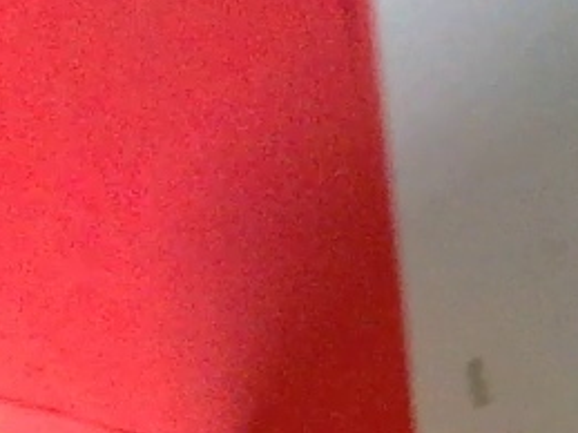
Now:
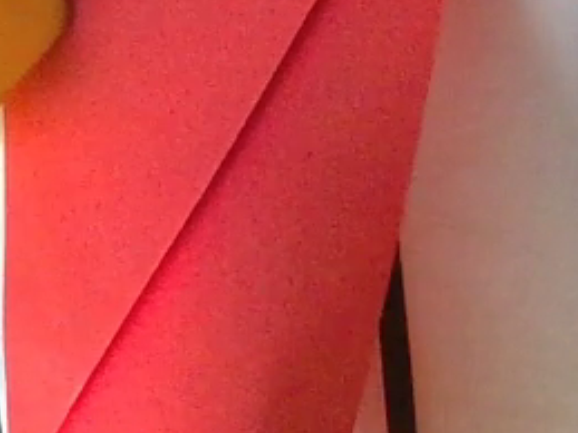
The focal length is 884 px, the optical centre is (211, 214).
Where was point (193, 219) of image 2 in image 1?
out of view
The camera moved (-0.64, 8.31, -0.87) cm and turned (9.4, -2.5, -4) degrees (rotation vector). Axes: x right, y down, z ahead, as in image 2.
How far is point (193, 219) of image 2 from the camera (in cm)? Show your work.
In image 1: out of view, so can't triangulate
Depth by eye ≈ 11.4 cm
